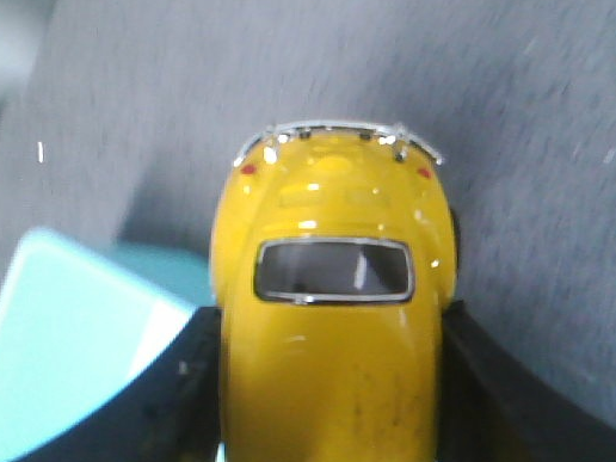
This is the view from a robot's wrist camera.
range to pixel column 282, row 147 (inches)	4
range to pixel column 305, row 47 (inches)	12
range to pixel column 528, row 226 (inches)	10
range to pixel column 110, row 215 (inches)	14
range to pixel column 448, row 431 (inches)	3
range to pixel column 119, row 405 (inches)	3
